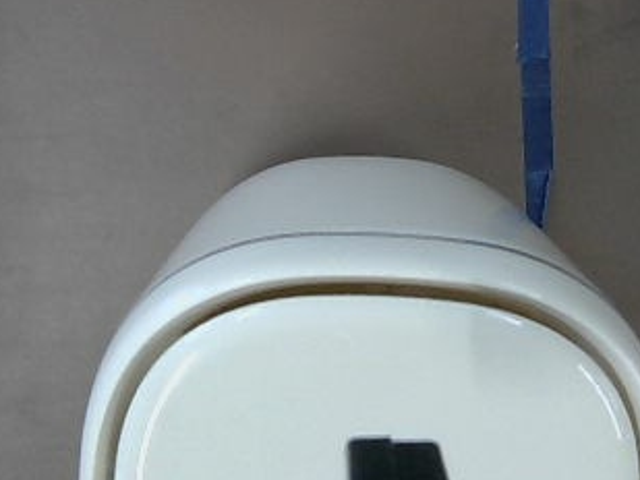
From where the camera stands, is the point at <293, 87> or the point at <622, 437> closer? Tell me briefly.
The point at <622, 437>, I think.
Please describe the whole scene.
A large white object with rounded corners fills the lower part of the view, with a dark piece visible at the bottom edge. Behind it is a plain grayish-brown surface. A strip of blue tape runs down from the top on the right side.
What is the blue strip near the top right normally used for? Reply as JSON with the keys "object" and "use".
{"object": "blue tape", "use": "sticking to surfaces to mark or mask off areas"}
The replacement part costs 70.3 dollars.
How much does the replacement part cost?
The replacement part costs 70.3 dollars.
From where the camera stands, is the point at <560, 383> or the point at <201, 5> closer? Tell me briefly.
Looks like the point at <560, 383>.
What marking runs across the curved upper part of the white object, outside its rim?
A thin, dark gray curved line
How far off is the lid @ <257, 443> from whoever took this picture? Tell me briefly.
It's about 20.8cm away.
